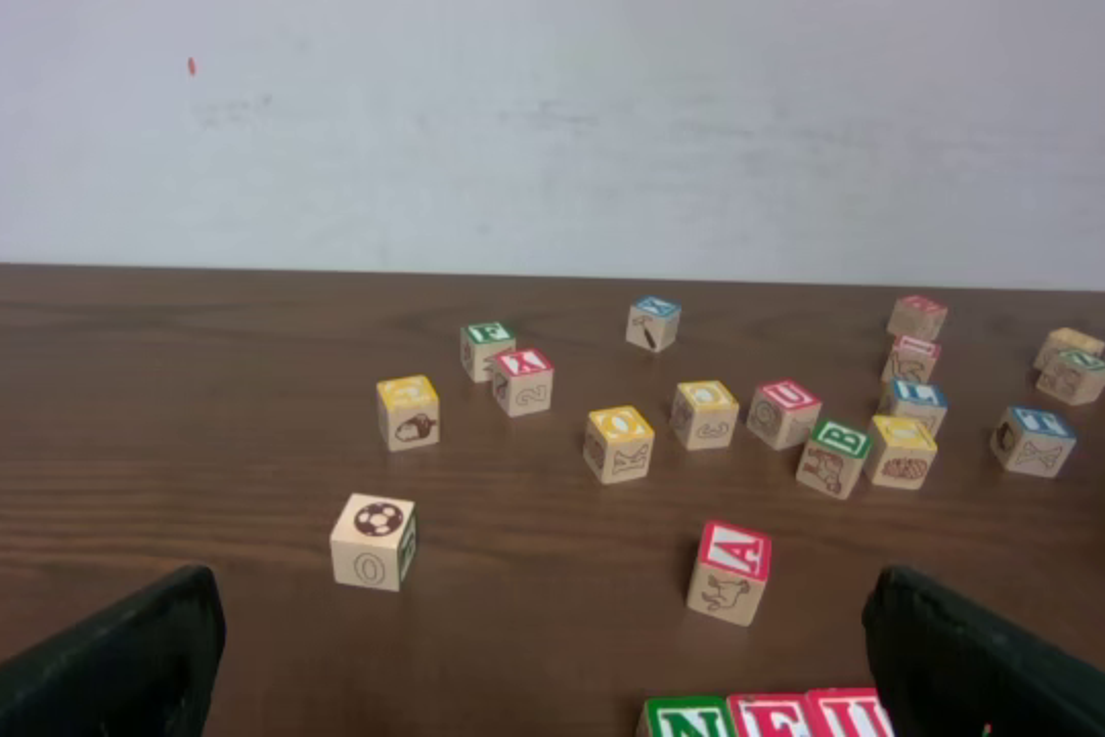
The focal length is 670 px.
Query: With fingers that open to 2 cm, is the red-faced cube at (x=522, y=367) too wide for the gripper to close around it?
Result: yep
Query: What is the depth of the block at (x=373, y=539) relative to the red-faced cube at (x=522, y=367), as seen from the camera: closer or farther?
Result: closer
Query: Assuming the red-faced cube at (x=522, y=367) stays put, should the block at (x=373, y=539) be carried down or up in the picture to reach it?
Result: up
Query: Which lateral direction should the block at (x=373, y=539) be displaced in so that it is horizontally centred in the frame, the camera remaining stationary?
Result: right
